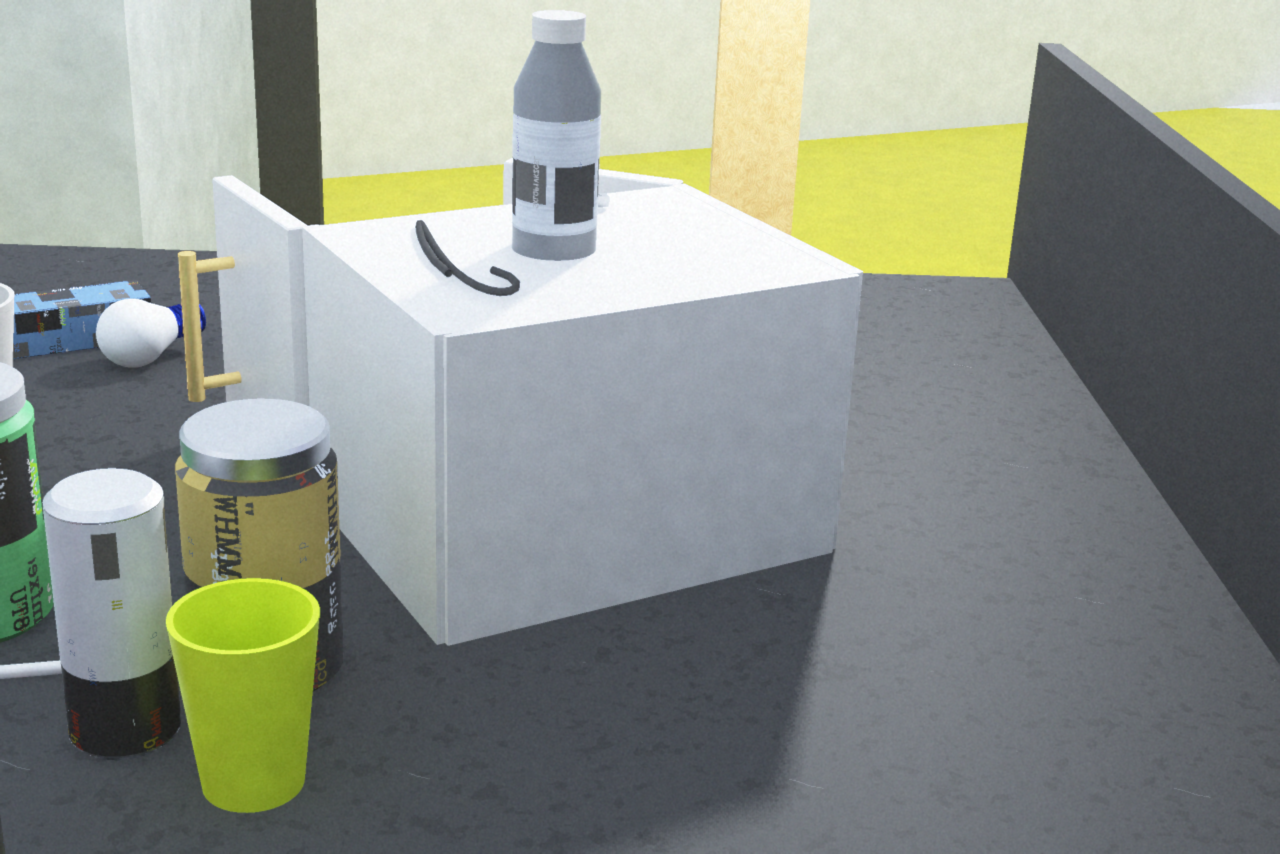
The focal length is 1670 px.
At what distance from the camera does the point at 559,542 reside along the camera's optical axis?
3.031 feet

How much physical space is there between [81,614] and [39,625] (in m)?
0.165

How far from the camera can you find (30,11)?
2.032m

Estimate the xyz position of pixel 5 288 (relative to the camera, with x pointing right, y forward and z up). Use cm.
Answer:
(-43.1, 113.2, 9.4)

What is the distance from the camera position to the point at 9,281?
1426mm

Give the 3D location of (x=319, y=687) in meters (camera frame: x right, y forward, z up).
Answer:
(-0.166, 0.865, -0.135)

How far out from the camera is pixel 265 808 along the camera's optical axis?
0.772m

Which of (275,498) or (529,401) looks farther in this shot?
(529,401)

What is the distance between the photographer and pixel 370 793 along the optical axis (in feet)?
2.584

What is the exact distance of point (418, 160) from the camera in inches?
168.89

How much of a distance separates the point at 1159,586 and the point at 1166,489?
0.129 meters

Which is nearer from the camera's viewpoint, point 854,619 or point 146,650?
point 146,650

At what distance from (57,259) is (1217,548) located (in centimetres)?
101.2

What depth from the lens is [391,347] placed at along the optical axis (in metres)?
0.898

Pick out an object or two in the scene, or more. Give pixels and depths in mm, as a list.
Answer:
- bulb (139, 331): 1232 mm

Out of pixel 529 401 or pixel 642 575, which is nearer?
pixel 529 401

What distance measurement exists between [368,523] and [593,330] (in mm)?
199

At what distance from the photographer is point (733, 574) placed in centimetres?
99.7
